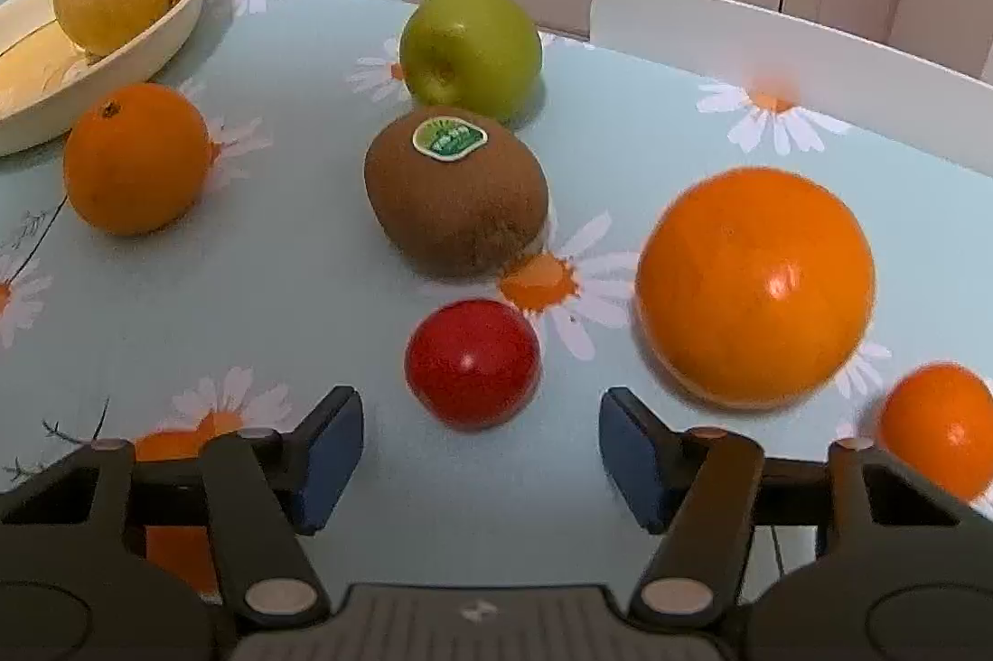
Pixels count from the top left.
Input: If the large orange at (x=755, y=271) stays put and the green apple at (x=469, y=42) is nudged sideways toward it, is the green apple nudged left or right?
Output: Right
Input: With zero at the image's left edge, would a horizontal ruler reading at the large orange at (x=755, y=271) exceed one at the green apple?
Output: Yes
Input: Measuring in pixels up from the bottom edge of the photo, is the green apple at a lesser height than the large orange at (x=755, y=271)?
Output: No
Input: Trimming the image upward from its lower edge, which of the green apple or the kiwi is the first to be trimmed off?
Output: The kiwi
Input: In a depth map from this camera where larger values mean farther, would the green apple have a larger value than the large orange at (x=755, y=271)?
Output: Yes
